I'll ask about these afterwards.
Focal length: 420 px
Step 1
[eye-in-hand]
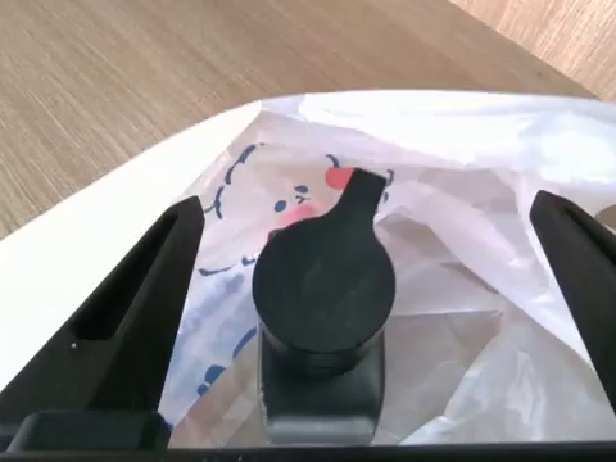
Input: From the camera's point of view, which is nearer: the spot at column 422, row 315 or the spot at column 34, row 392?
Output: the spot at column 34, row 392
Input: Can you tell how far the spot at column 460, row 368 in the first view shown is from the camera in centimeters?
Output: ~19.9 cm
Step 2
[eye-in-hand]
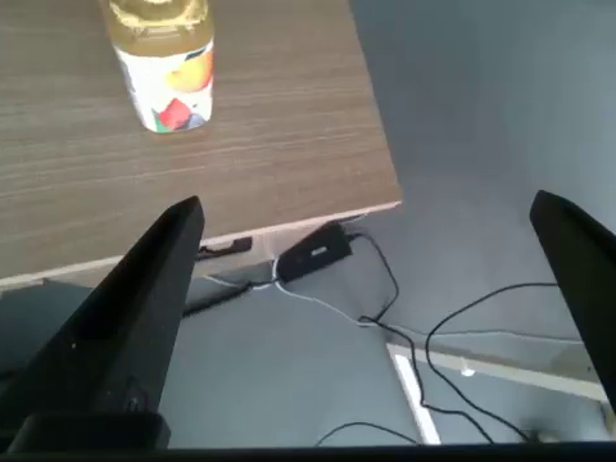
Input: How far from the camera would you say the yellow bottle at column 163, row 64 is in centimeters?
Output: ~24.4 cm
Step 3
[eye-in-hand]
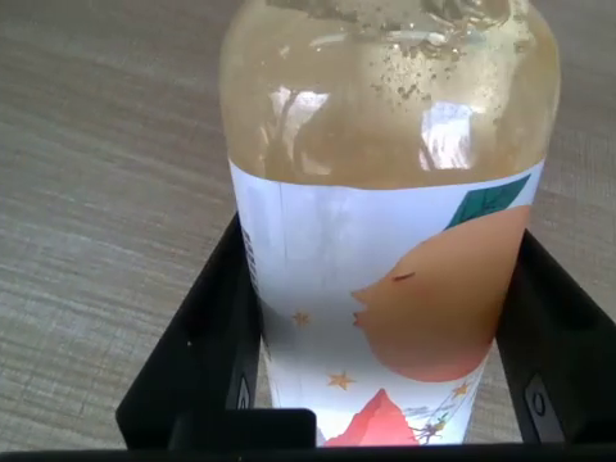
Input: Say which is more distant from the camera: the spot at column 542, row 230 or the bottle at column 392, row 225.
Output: the spot at column 542, row 230
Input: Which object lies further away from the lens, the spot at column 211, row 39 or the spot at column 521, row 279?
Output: the spot at column 211, row 39
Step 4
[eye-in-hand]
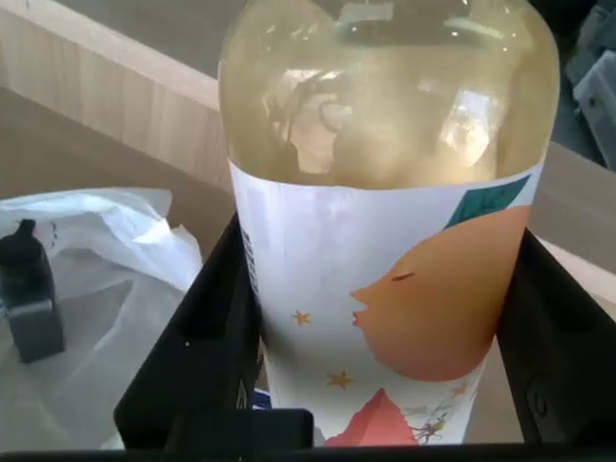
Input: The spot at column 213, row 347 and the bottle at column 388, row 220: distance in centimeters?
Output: ~4.0 cm
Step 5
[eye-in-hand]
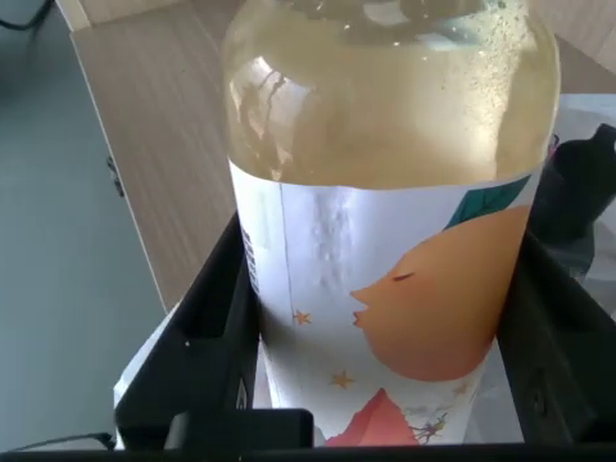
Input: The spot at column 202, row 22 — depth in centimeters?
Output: ~45.2 cm
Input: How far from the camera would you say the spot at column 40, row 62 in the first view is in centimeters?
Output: ~27.7 cm
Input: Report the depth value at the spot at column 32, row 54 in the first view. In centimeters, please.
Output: ~28.1 cm
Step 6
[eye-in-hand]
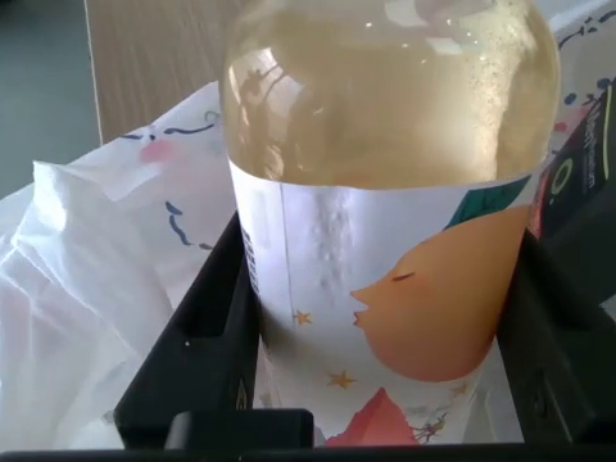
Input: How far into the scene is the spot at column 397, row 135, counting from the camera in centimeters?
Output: ~6.6 cm
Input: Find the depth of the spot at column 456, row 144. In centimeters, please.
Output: ~6.6 cm
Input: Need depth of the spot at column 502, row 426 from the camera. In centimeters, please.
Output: ~16.7 cm
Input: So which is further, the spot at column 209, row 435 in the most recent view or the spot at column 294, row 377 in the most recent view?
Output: the spot at column 294, row 377 in the most recent view
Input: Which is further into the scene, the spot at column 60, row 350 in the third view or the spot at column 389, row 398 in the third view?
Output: the spot at column 60, row 350 in the third view
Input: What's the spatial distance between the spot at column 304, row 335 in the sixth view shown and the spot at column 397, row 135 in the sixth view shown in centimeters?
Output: ~4.4 cm
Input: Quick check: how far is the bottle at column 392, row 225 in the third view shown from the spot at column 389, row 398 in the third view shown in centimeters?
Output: ~4.5 cm
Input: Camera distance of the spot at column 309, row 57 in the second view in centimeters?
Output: ~40.9 cm
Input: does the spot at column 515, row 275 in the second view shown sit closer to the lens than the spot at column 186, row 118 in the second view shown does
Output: no
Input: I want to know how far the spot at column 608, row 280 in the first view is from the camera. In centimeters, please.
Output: ~8.3 cm
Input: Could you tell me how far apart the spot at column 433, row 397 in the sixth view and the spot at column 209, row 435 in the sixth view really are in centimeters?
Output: ~5.5 cm
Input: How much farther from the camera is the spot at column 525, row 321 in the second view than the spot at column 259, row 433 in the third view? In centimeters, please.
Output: 126.0 cm
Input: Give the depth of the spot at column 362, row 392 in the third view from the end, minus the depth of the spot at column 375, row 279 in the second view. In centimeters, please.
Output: -107.3 cm
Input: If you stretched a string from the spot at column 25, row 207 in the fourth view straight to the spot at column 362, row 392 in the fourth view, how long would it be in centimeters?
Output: ~32.7 cm
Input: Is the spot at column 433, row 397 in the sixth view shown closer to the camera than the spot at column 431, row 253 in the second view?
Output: yes
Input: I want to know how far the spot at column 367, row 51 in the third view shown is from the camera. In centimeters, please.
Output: ~6.3 cm
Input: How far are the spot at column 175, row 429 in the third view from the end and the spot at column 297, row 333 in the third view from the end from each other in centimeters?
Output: ~3.0 cm
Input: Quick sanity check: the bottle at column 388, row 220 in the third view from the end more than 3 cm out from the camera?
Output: yes
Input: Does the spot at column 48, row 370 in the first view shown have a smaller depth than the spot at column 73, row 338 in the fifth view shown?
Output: yes
